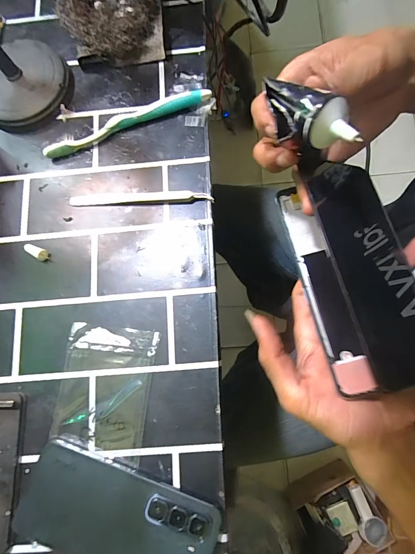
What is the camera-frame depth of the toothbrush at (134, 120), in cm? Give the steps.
Edge pixels: (43, 153), (212, 91)
True span across the line of sight ≈ 19.2 cm
Span in pixels = √((212 - 43)² + (153 - 91)²) = 180 px
Focal length ≈ 310 px
Distance from the camera = focal length · true span / span in pixels = 310 · 19.2 / 180 = 33.1 cm
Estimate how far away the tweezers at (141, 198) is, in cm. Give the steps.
Edge pixels: (69, 202), (211, 196)
True span across the line of sight ≈ 14.7 cm
Span in pixels = √((211 - 69)² + (202 - 196)²) = 142 px
Distance from the camera = focal length · true span / span in pixels = 310 · 14.7 / 142 = 32.1 cm
